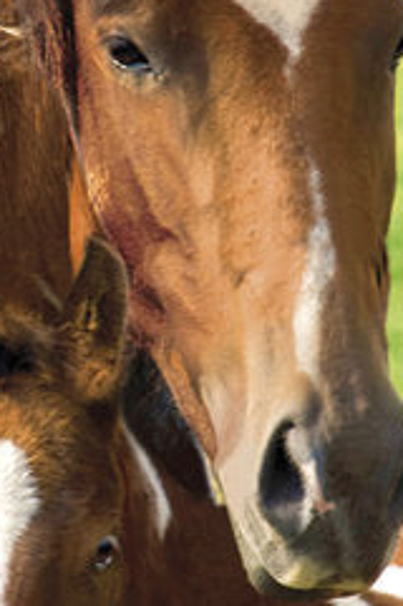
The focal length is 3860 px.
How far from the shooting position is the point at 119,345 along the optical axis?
16.2 feet

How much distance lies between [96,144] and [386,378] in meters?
0.72

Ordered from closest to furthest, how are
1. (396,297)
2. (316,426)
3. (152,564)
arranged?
(316,426)
(152,564)
(396,297)

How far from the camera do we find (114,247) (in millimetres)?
4960

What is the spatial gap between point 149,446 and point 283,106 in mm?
1140

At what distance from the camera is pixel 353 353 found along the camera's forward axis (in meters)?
4.37

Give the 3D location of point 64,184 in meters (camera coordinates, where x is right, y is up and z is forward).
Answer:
(-0.19, 0.16, 5.29)

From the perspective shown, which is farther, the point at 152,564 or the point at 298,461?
the point at 152,564

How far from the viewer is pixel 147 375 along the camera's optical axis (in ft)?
17.9

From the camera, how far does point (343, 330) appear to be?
14.4ft

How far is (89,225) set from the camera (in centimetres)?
516

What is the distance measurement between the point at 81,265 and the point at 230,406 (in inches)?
15.8

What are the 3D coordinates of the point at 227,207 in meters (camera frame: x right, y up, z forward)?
(0.03, 0.11, 4.62)

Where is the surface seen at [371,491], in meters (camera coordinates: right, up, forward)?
(0.19, -0.21, 4.28)

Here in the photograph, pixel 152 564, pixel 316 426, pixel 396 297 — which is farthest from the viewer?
pixel 396 297

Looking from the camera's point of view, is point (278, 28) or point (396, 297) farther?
point (396, 297)

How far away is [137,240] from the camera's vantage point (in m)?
4.94

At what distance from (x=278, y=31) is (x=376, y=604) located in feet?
6.14

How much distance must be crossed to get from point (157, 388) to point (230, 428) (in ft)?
2.89

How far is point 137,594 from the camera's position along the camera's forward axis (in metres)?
5.31

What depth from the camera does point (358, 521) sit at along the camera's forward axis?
4291 mm

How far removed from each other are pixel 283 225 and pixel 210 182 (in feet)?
0.59
